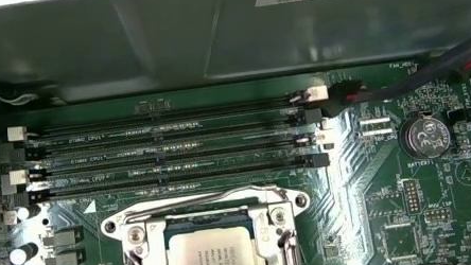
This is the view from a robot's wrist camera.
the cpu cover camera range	196 mm
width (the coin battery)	23 mm
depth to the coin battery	203 mm
